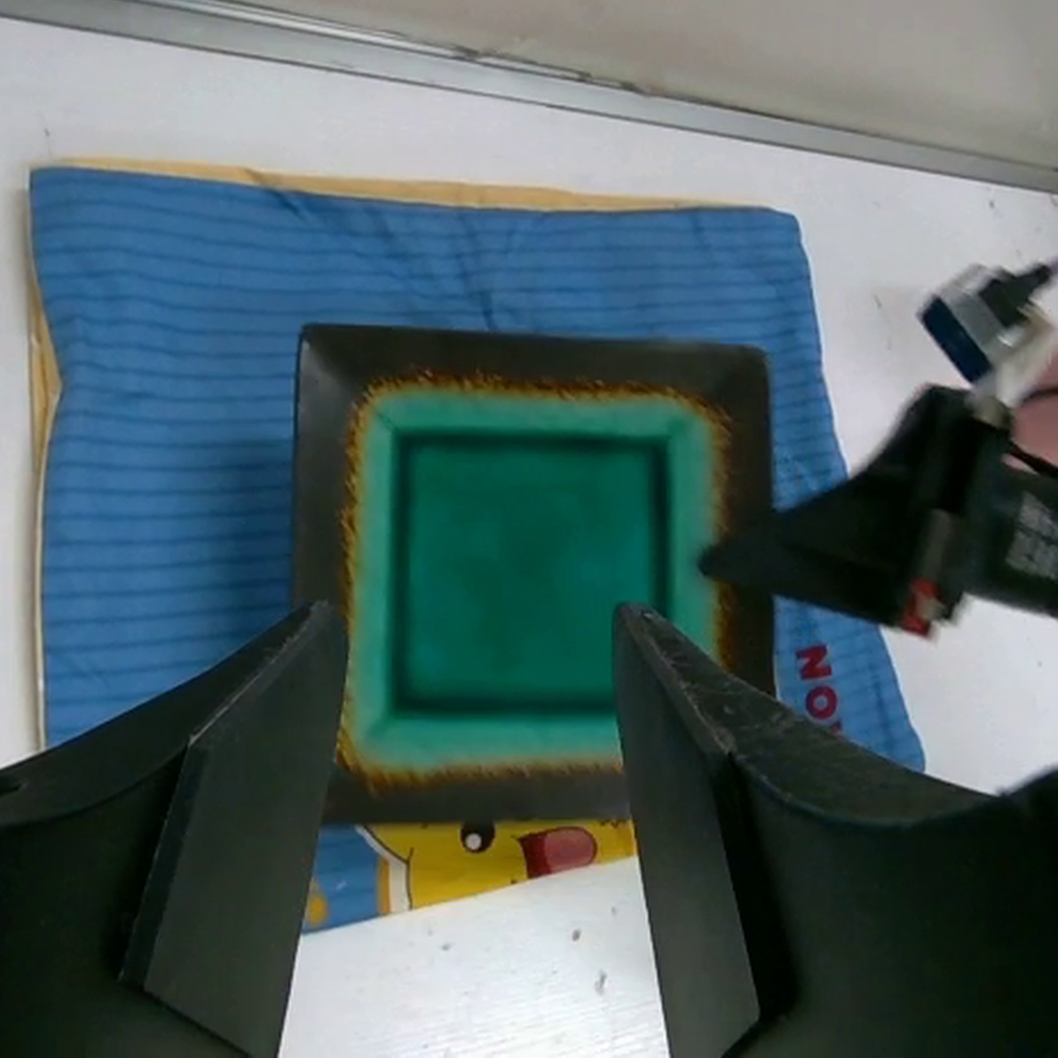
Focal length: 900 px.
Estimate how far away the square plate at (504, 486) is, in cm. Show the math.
Real size ≈ 20.1 cm
Edge pixels: (529, 338), (537, 817)
Size in the image = √((537 - 529)² + (817 - 338)²) = 479 px
Distance from the camera = focal length · real size / size in the image = 900 · 20.1 / 479 = 37.8 cm
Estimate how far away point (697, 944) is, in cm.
8.6
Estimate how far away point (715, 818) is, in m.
0.077
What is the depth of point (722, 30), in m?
0.577
